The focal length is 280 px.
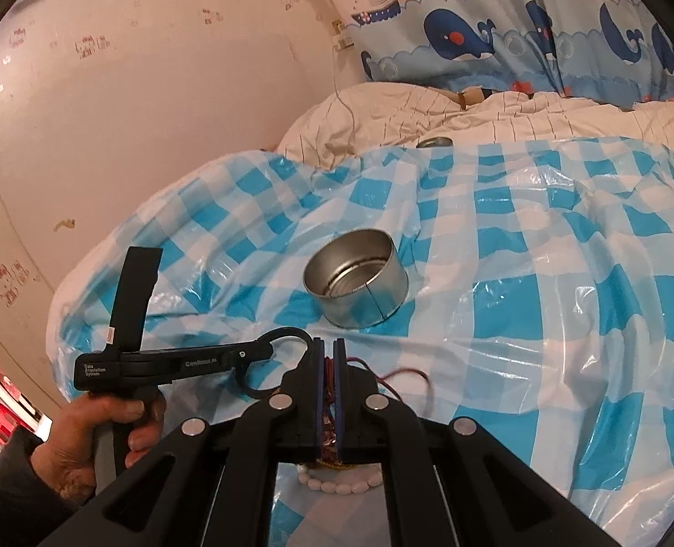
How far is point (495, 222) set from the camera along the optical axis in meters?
0.29

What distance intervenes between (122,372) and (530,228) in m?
0.40

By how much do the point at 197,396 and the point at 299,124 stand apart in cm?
88.8

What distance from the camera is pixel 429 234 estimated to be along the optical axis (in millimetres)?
330

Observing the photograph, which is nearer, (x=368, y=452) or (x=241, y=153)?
(x=368, y=452)

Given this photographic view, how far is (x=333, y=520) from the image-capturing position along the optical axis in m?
0.11

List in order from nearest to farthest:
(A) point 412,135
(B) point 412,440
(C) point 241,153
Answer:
(B) point 412,440, (C) point 241,153, (A) point 412,135

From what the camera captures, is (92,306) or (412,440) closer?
(412,440)

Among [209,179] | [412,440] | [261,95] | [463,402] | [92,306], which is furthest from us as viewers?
[261,95]

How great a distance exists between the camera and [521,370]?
0.15 m

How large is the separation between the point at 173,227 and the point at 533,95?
3.571 ft

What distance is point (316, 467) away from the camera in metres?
0.15

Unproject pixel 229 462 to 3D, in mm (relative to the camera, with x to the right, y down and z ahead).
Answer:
(-25, 44, 51)

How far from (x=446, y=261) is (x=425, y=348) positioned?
112mm

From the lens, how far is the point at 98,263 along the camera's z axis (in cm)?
33.2

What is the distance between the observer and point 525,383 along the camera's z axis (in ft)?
0.47

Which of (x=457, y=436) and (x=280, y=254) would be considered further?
(x=280, y=254)

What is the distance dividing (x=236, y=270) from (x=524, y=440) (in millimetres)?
389

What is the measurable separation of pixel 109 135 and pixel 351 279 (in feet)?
2.63

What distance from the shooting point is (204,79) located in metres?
0.72

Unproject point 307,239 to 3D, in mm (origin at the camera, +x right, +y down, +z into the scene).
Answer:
(-41, -49, 391)

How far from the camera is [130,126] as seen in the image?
0.57 m

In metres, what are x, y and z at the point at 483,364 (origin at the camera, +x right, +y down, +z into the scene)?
(0.102, 0.062, 0.167)
